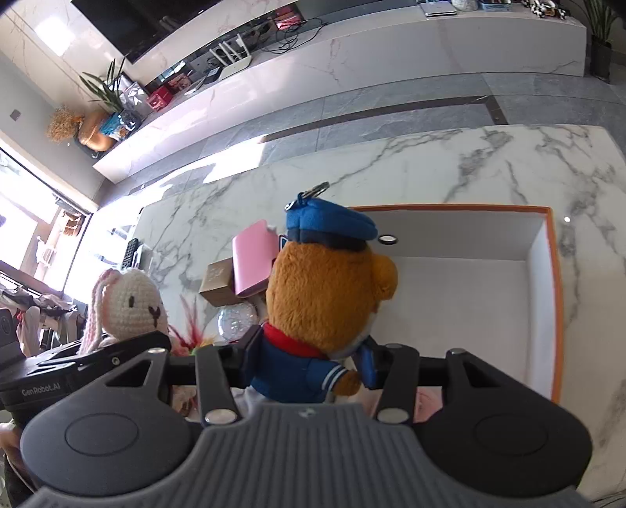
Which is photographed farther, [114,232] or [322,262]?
[114,232]

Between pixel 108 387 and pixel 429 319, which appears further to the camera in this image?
pixel 429 319

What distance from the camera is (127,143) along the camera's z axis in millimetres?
1706

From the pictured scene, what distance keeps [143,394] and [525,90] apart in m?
1.460

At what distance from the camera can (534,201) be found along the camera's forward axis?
31.2 centimetres

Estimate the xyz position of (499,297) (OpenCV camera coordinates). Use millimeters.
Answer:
(226, 41, 290)

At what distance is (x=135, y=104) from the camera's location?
1.575m

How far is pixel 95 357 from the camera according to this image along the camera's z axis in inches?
4.98

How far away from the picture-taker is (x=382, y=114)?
3.567 ft

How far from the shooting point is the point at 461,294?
0.314 meters

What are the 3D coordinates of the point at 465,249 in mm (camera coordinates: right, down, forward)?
(184, -16, 306)

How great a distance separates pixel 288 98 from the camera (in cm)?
134.3

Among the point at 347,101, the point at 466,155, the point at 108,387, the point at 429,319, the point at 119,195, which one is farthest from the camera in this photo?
the point at 119,195

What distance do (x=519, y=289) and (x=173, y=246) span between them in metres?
0.640

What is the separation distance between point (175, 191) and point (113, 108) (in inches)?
35.45

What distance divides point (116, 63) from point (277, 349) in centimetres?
215.3

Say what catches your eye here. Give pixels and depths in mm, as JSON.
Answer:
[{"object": "marble table", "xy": [449, 163], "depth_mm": 397}, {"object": "orange-rimmed white box", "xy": [553, 297], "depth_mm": 187}, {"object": "blue cap", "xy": [331, 220], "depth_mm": 108}]

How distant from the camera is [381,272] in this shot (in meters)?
0.109
